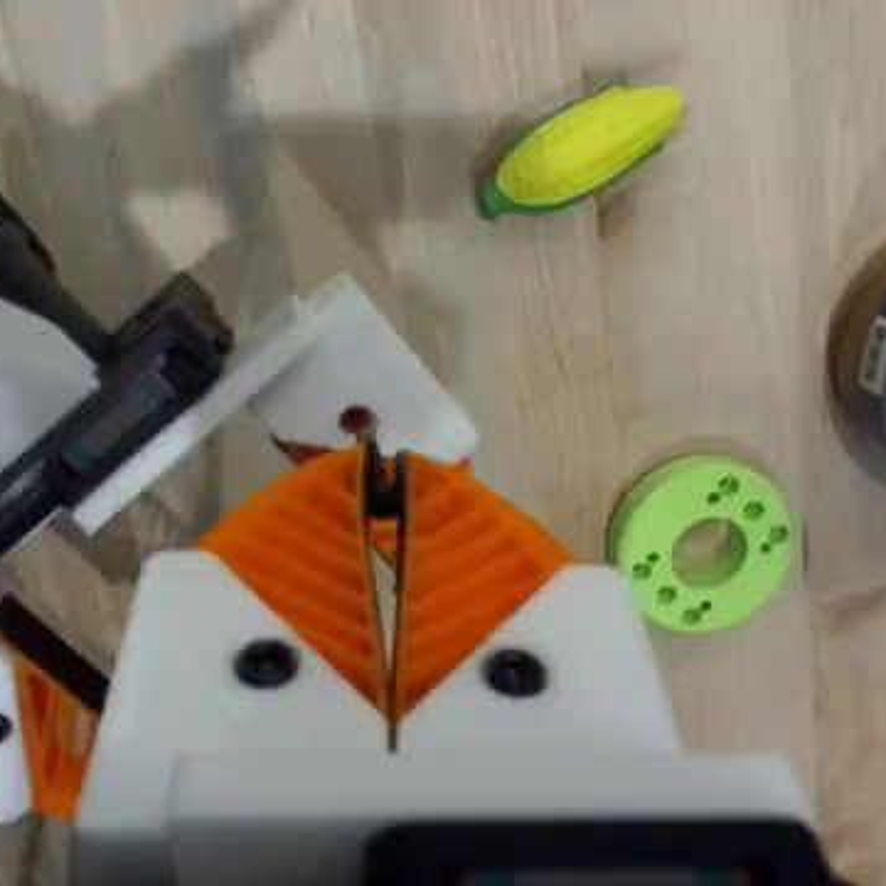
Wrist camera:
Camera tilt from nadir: 20°
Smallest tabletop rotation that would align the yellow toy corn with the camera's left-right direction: 24°
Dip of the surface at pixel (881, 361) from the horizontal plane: 83°
